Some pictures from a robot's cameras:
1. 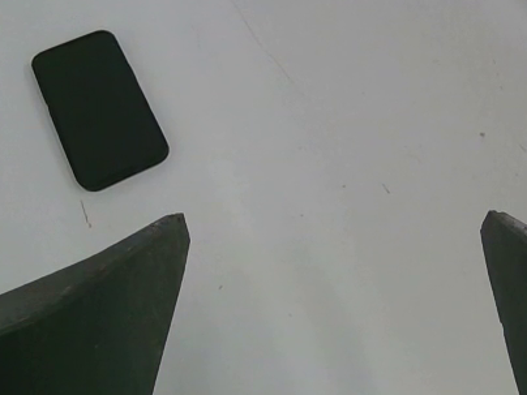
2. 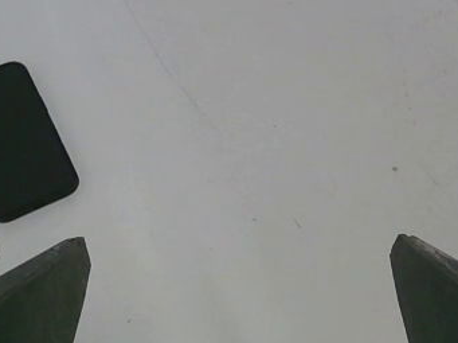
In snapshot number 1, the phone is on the left.
